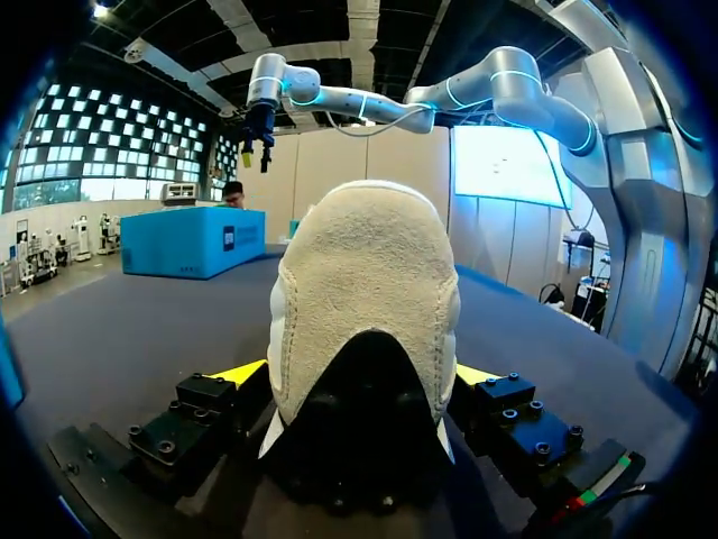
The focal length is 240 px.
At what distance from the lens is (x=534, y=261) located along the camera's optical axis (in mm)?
2082

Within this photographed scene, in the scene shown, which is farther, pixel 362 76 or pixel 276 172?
pixel 362 76

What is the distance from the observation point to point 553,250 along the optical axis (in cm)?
206.5

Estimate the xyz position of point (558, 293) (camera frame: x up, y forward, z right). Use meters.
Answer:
(-0.203, 1.882, 2.183)

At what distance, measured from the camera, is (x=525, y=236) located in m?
2.042

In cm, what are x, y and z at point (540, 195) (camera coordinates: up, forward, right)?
(61.2, 135.8, 142.0)

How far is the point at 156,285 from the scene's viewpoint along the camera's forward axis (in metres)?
0.325

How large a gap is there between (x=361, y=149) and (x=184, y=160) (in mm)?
5520

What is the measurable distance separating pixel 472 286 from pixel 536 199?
5.246ft

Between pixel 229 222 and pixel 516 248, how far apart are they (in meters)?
2.566

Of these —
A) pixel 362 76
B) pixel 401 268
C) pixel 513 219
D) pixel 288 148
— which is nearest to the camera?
pixel 401 268

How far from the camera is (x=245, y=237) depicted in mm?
565

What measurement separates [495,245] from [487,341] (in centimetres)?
231.7

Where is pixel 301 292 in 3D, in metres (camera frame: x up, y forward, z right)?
(-0.005, 0.062, -0.015)

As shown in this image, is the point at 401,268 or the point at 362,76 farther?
the point at 362,76

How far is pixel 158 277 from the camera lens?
37.5 cm

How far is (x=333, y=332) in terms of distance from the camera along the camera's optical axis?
0.058 meters

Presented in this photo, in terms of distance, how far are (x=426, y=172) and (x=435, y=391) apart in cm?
228.9

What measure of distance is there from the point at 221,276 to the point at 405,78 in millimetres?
5555

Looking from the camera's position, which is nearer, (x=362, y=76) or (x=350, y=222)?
(x=350, y=222)

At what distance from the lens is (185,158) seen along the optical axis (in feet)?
14.886

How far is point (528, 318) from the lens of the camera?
283 mm

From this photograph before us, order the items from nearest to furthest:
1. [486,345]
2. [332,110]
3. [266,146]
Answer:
1. [486,345]
2. [266,146]
3. [332,110]
